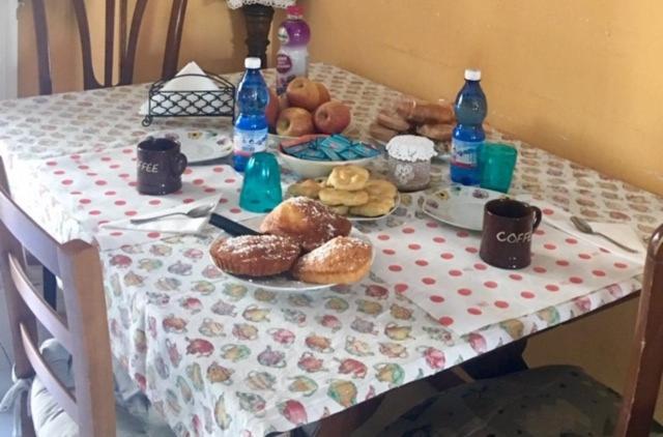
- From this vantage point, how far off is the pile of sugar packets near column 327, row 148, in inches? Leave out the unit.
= 87.6
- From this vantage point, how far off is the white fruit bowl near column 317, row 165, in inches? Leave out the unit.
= 85.6
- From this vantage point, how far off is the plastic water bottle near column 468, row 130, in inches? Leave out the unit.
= 86.6
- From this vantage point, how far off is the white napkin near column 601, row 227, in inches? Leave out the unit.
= 81.3
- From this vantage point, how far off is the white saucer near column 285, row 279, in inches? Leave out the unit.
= 73.1
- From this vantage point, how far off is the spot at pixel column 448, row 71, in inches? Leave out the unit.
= 105.9
